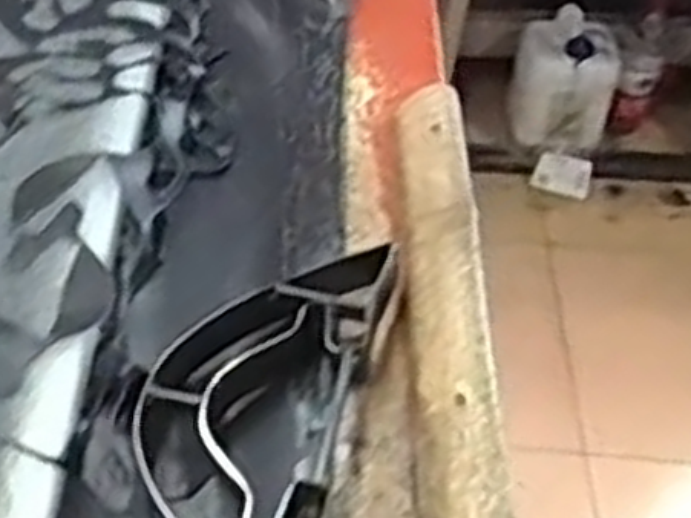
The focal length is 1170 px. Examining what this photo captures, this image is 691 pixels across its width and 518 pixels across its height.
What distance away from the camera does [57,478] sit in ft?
1.94

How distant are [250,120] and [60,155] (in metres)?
0.17

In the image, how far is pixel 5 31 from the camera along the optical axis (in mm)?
881

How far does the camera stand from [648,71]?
2.53 m

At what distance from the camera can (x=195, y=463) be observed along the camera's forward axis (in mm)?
650

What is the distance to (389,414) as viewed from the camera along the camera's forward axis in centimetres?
66.8

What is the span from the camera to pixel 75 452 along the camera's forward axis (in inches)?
25.26

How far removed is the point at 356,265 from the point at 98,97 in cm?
23.9

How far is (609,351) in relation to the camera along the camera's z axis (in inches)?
84.67

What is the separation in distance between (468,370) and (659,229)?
1.84 metres

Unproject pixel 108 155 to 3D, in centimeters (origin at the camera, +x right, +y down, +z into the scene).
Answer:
(-16.1, -7.0, 77.8)

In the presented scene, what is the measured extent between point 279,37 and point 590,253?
1.48 metres

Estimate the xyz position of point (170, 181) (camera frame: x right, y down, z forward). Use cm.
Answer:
(-12.0, -5.3, 79.3)

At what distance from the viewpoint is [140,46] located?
2.862ft

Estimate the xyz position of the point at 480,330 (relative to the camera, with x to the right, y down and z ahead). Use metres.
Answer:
(0.072, 0.040, 0.670)

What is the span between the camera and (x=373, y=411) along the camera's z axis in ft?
2.19
